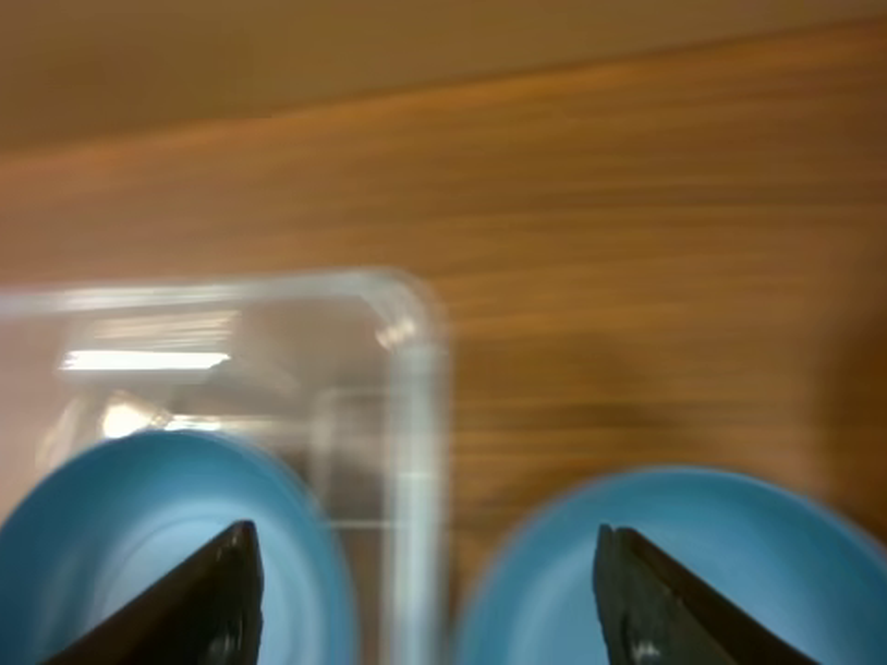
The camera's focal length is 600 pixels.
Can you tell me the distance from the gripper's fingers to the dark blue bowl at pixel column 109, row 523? 29.5 centimetres.
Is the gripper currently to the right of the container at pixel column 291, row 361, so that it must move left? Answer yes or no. Yes.
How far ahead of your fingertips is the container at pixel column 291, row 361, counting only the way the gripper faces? 24.1 centimetres.
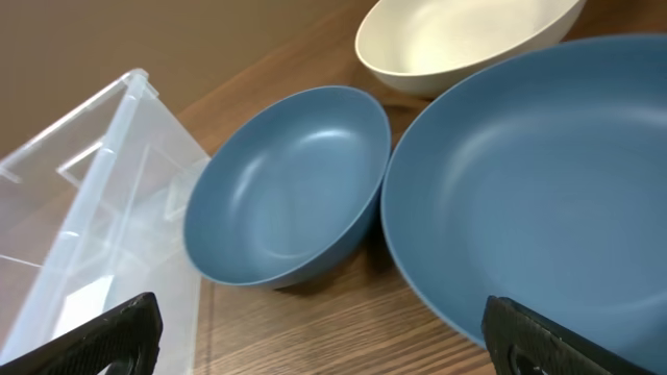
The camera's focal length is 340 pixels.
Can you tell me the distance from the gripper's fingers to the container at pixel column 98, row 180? 22.0 centimetres.
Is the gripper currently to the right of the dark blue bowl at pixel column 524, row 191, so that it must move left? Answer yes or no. No.
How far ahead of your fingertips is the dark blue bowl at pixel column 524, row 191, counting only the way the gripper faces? 13.2 centimetres.
